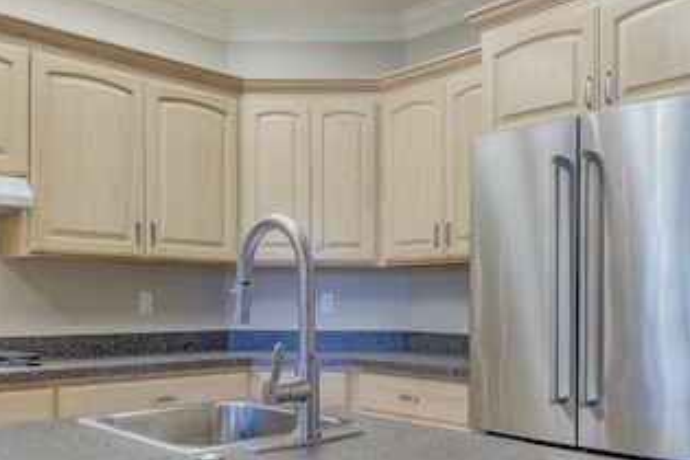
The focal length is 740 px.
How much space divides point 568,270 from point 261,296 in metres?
2.09

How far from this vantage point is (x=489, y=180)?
102 inches

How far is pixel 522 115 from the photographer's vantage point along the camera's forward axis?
269 cm

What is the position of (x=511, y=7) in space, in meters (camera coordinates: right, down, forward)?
(0.61, -0.80, 2.77)

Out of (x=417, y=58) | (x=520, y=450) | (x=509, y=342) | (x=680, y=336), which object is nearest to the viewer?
(x=520, y=450)

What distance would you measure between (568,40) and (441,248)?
1.12 meters

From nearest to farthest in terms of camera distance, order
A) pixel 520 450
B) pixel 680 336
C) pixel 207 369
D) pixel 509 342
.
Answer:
pixel 520 450, pixel 680 336, pixel 509 342, pixel 207 369

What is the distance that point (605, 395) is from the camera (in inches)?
86.0

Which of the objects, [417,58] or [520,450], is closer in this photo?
[520,450]

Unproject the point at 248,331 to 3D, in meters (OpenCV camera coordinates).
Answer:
(-0.52, 0.56, 4.02)

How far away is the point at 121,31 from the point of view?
12.5ft

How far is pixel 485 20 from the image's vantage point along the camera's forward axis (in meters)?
2.88

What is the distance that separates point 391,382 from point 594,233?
125 cm

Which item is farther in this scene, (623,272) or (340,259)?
(340,259)

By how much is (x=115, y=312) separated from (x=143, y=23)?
1.45 metres

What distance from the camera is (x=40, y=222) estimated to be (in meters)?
3.14

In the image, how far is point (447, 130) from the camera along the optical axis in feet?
11.1

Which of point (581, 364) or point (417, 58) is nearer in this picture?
point (581, 364)

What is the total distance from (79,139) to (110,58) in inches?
16.0

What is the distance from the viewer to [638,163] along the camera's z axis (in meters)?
2.18

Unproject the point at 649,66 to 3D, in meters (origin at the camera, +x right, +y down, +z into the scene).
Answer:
(0.96, -0.51, 2.34)

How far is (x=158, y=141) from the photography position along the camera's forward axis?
352cm

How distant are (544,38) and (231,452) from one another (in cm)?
198
